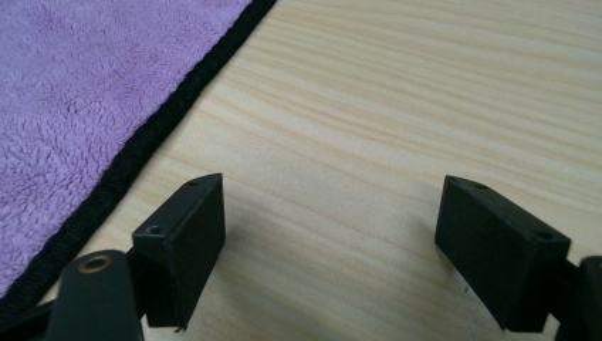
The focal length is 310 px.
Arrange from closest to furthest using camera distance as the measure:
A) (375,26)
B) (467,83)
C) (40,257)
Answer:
(40,257)
(467,83)
(375,26)

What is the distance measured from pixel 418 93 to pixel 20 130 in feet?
0.552

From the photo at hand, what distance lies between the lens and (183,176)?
0.379ft

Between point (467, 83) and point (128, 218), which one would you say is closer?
point (128, 218)

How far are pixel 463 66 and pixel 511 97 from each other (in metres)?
0.026

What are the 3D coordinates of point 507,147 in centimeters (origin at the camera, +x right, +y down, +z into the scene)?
(8.3, -0.9, 12.2)

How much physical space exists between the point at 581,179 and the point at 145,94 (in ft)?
0.588

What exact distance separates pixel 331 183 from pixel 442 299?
5.1cm

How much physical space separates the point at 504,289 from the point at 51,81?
18.3cm

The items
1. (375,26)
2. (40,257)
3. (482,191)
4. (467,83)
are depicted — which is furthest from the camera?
(375,26)

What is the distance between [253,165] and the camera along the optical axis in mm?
118

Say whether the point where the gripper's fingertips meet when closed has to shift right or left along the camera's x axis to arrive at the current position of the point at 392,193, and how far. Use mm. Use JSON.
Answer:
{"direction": "right", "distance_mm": 25}

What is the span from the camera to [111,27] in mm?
160

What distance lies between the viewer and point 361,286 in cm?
9.6

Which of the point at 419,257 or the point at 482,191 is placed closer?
the point at 482,191

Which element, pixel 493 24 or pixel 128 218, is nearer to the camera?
pixel 128 218

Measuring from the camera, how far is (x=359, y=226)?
10.6 centimetres

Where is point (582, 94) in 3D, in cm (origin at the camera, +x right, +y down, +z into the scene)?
(12.5, -3.4, 13.6)

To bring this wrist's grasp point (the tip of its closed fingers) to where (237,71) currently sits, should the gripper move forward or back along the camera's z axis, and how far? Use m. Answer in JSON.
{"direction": "forward", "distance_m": 0.031}

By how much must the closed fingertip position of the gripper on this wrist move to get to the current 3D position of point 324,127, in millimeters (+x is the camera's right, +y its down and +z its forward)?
(1, -24, 15)

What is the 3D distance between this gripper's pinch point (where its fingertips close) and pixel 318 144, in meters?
0.020

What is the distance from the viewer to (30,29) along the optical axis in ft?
0.501

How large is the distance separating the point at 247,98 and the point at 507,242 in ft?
0.355

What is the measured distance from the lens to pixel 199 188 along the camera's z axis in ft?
0.262

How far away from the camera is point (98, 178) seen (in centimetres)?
11.5

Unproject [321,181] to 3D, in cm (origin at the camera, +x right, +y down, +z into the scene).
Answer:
(0.8, 0.4, 11.5)

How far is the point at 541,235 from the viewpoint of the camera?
0.058 meters
